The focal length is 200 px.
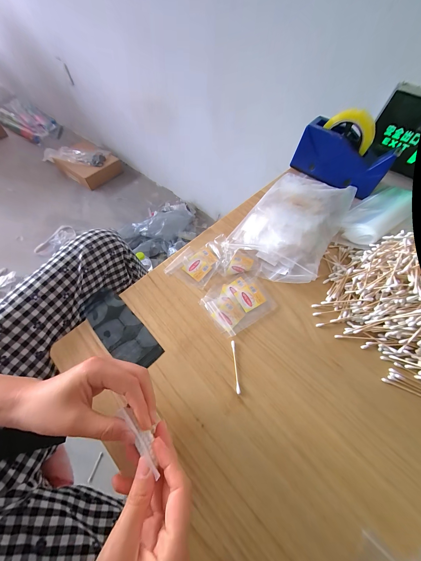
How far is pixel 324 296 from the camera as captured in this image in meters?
0.35

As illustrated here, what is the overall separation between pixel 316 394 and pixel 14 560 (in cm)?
37.9

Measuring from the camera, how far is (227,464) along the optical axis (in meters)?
0.24

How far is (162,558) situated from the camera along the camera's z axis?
140 mm

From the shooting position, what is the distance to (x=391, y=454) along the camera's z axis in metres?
0.25

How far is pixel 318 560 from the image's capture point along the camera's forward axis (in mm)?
207

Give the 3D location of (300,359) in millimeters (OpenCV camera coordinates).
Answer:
(137, 120, 303)

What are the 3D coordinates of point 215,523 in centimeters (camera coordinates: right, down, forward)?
(0.5, 26.7, 22.0)

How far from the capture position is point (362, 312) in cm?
32.1

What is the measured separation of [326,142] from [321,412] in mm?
543

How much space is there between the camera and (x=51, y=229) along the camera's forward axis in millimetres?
1065

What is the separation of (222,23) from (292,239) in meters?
0.34

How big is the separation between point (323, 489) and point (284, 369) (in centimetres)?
13.0

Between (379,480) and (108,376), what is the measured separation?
0.34m

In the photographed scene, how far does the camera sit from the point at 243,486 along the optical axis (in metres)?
0.23

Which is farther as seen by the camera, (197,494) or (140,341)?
(140,341)

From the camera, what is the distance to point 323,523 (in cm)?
22.0

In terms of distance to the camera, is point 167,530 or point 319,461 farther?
point 319,461

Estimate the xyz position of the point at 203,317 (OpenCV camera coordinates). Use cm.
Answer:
(-1.2, 6.1, 32.6)

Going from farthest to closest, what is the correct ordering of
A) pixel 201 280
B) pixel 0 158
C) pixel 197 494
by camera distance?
pixel 0 158 > pixel 201 280 > pixel 197 494

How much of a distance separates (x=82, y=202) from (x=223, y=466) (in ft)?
4.66

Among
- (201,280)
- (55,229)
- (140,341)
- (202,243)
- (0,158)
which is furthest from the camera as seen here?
(0,158)

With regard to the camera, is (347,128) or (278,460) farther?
(347,128)
